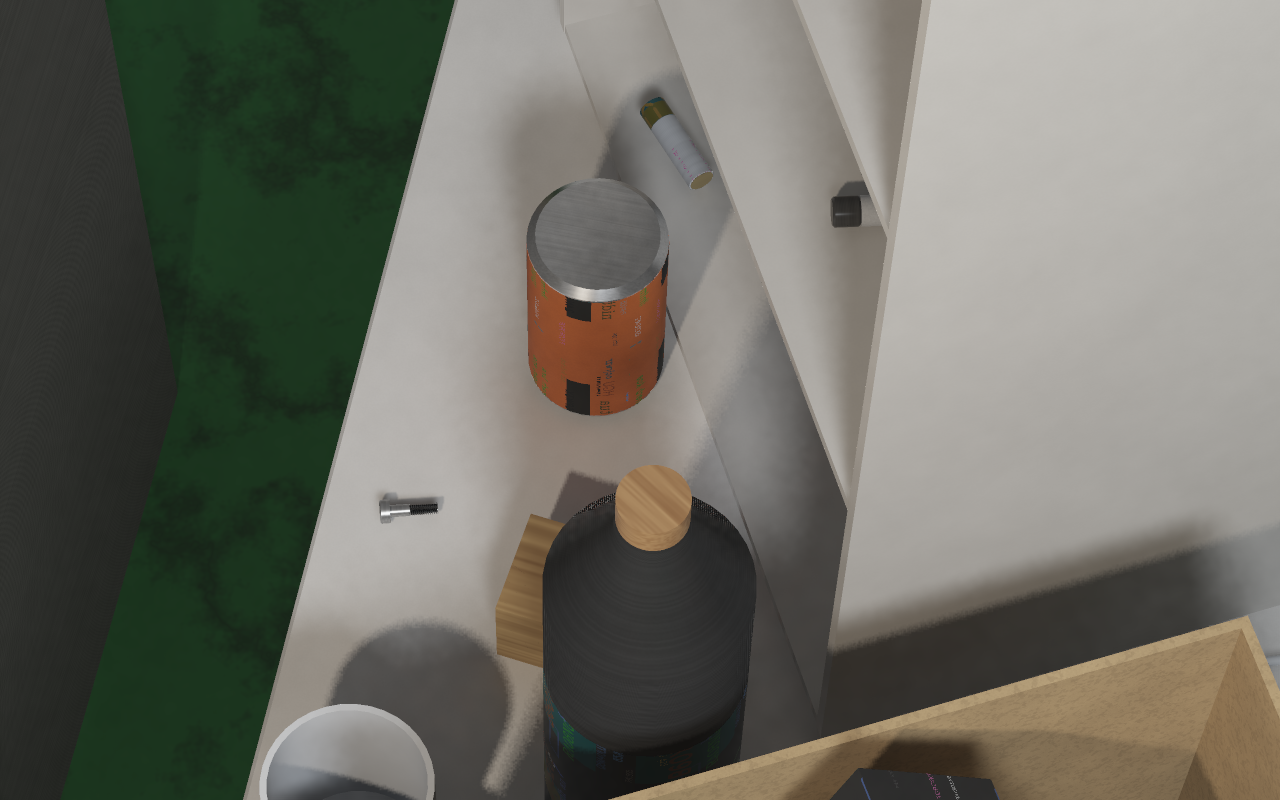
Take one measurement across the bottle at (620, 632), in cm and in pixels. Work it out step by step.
Physical size ≈ 8.6 cm
Edge pixels: (543, 633), (752, 631)
Size in the image = √((752 - 543)² + (633 - 631)²) = 209 px
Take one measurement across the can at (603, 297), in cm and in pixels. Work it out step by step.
Physical size ≈ 6.5 cm
Edge pixels: (527, 297), (666, 297)
Size in the image = 666 - 527 = 139 px
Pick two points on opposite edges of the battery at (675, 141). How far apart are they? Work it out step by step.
Physical size ≈ 5.3 cm
Edge pixels: (648, 101), (704, 185)
Size in the image = √((704 - 648)² + (185 - 101)²) = 101 px
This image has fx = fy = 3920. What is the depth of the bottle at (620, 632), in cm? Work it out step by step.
Depth = focal length × physical size / size in the image = 3920 × 8.6 / 209 = 161.3 cm
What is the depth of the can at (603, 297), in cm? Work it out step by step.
Depth = focal length × physical size / size in the image = 3920 × 6.5 / 139 = 183.3 cm
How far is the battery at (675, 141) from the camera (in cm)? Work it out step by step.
Depth = focal length × physical size / size in the image = 3920 × 5.3 / 101 = 205.7 cm
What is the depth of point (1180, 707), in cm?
167.5
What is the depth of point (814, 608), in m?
1.850
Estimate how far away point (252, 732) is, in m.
2.802
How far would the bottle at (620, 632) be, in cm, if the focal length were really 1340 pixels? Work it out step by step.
Depth = focal length × physical size / size in the image = 1340 × 8.6 / 209 = 55.1 cm
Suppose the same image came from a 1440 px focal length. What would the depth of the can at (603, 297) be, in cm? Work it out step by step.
Depth = focal length × physical size / size in the image = 1440 × 6.5 / 139 = 67.3 cm
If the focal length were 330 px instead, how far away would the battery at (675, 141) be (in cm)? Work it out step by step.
Depth = focal length × physical size / size in the image = 330 × 5.3 / 101 = 17.3 cm
